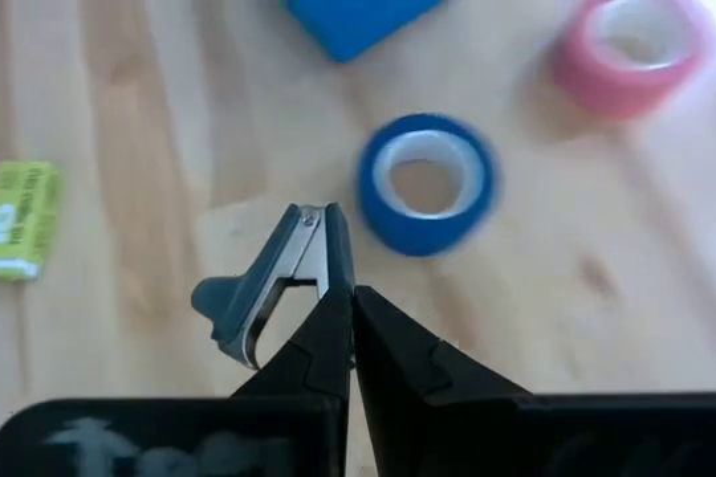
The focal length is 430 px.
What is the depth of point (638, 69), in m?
0.195
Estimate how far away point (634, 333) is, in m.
0.183
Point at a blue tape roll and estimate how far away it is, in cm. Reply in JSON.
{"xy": [422, 137], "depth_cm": 19.4}
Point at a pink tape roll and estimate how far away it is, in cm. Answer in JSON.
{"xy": [634, 41], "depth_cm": 21.1}
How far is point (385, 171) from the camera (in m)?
0.190
